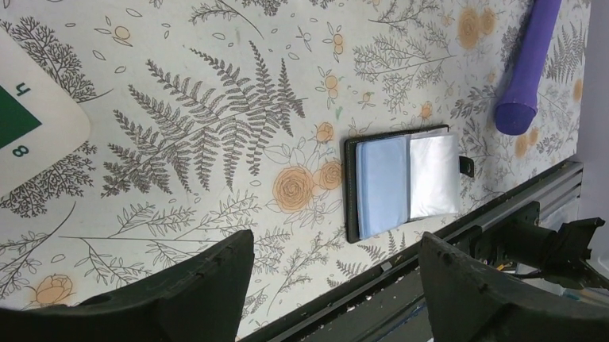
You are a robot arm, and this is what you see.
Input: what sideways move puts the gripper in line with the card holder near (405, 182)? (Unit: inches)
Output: 2.9 inches to the right
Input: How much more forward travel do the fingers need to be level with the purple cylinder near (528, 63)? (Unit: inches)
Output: ~13.4 inches
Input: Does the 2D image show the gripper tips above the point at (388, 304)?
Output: yes
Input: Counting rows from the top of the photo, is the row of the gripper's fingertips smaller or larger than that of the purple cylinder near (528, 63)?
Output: larger
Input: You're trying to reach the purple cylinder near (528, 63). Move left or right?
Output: right
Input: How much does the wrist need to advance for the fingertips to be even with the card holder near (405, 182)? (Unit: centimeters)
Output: ~16.3 centimeters
